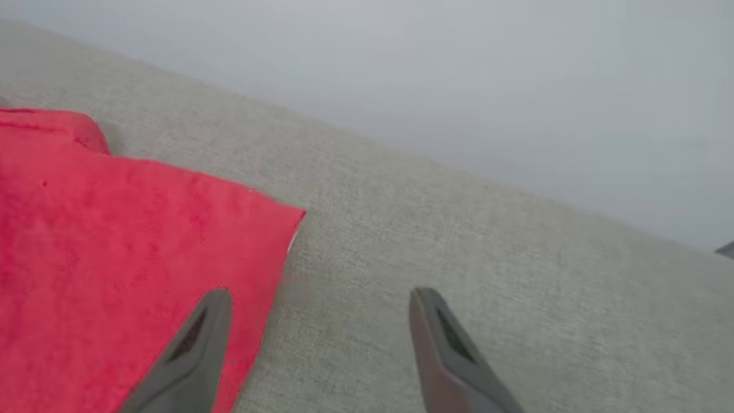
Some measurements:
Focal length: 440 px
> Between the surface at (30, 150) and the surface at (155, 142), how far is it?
Roughly 67mm in a straight line.
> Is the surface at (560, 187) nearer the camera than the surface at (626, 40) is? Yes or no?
no
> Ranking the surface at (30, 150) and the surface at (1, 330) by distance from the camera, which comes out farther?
The farther one is the surface at (30, 150).
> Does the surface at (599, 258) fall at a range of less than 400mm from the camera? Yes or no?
yes
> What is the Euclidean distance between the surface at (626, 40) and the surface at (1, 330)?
~382mm
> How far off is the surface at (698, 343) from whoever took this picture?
That's 234mm.
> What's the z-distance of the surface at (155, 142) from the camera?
It's 239mm away.
